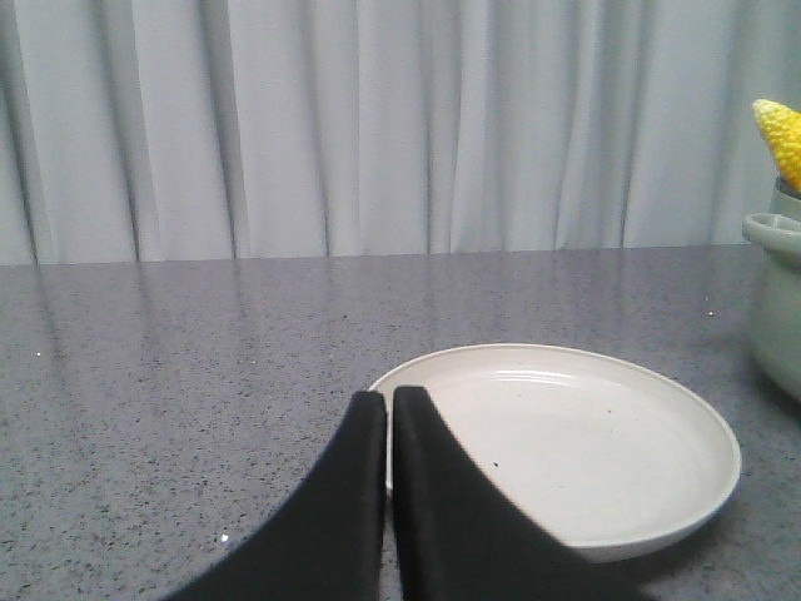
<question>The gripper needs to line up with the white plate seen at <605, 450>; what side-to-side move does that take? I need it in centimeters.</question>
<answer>Just about 12.3 cm to the right.</answer>
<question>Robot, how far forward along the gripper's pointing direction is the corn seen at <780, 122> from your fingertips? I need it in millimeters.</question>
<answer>280 mm ahead.</answer>
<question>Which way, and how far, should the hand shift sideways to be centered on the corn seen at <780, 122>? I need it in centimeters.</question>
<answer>About 24.3 cm to the right, I think.</answer>
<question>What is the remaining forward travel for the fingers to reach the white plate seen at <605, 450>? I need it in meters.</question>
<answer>0.179 m forward.</answer>
